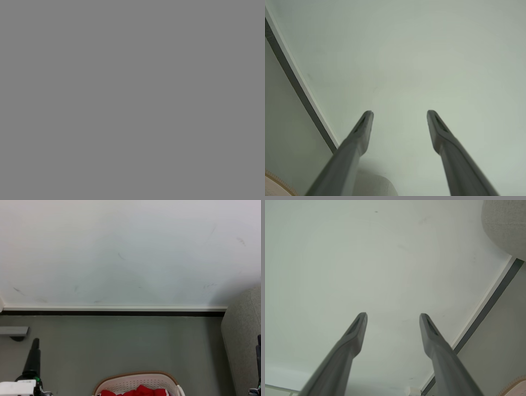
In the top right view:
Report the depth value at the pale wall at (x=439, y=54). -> 20.6in
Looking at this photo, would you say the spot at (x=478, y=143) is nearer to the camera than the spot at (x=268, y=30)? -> no
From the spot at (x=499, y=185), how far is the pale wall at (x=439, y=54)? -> 38.0in
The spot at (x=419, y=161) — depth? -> 30.2in
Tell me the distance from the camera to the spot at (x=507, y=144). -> 26.7in
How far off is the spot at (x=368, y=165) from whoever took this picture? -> 31.9in
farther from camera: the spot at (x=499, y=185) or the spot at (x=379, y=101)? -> the spot at (x=499, y=185)
